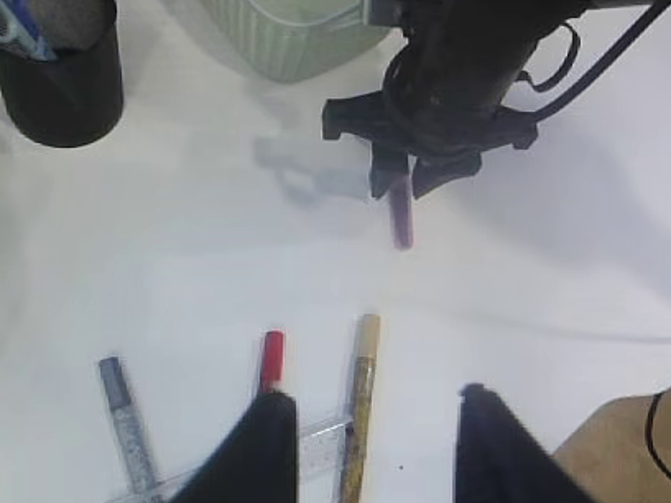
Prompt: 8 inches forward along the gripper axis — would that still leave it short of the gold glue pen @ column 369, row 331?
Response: yes

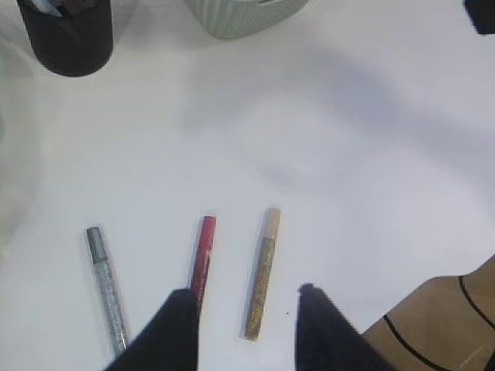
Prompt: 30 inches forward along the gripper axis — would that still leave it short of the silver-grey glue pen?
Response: no

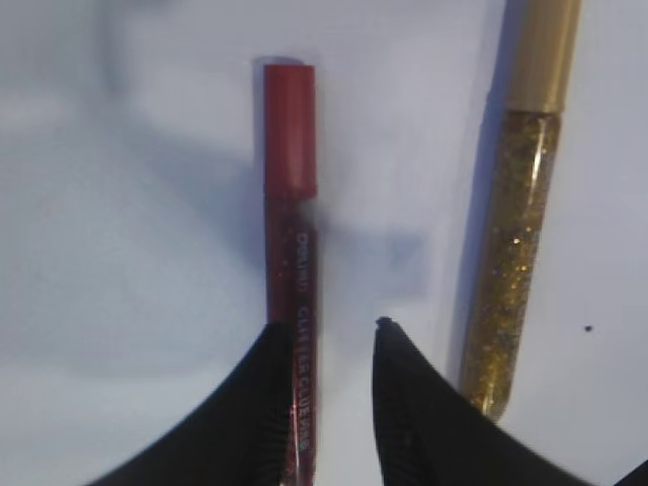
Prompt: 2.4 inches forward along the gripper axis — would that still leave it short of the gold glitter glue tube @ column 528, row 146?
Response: no

